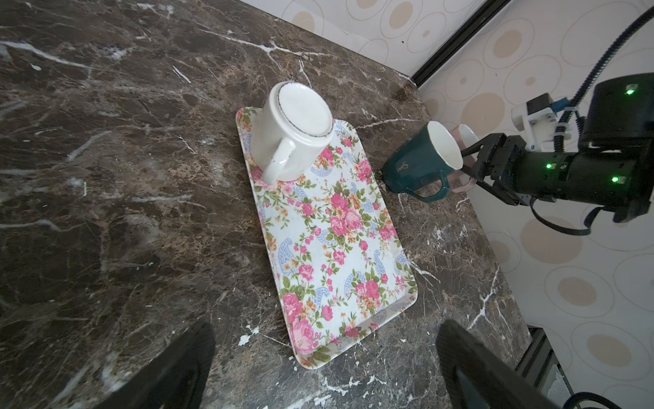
Input: A tool is carried from the handle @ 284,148 straight over to the dark green mug @ 427,158. Does it head left or right in the picture?
a. left
b. right
Output: b
Input: To start with the leftmost of the two items in the image, which should the arm pick up, the dark green mug @ 427,158 or the handle?
a. the dark green mug
b. the handle
Output: b
